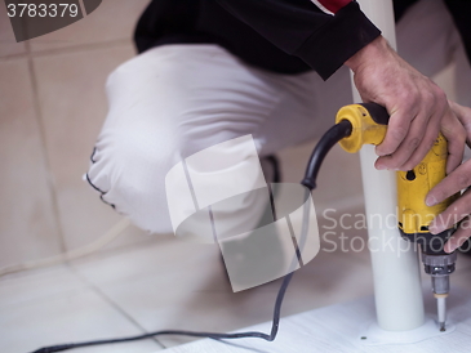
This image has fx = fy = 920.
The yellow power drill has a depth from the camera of 1.07 metres.
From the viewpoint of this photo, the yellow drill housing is 1.07 metres away.
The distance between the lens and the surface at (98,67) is 1.64 metres.
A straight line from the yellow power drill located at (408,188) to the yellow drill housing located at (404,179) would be 0.01 metres long.
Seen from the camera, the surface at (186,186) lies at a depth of 1.27 metres.
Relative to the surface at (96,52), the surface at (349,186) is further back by 0.36 metres.
